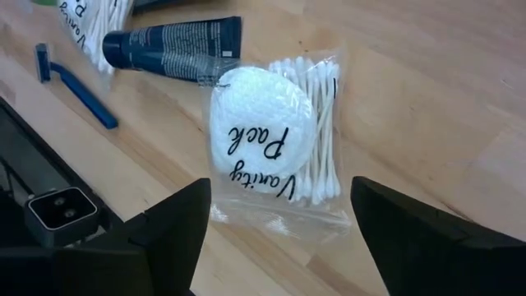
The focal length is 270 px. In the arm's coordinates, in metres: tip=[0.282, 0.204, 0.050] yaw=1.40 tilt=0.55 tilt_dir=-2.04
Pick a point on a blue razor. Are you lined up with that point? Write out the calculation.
Blue razor: pixel (46, 66)
Going straight down, the gripper lands at: (318, 170)
Error right in the image ≈ -0.280 m
Error up in the image ≈ 0.064 m
Image right, in the arm's axes = (cos(yaw), sin(yaw)) = (cos(1.40), sin(1.40)) = (0.170, 0.985)
Image up, in the arm's axes = (-sin(yaw), cos(yaw)) = (-0.985, 0.170)
Move = error right × image right + error up × image up = -0.280 × (0.170, 0.985) + 0.064 × (-0.985, 0.170) = (-0.111, -0.265) m
Goal = tip + move = (0.282, 0.204) + (-0.111, -0.265) = (0.171, -0.061) m
Length of the move = √((-0.111)² + (-0.265)²) = 0.287 m
Lined up (within 0.02 m)? 0.287 ≥ 0.02, so no
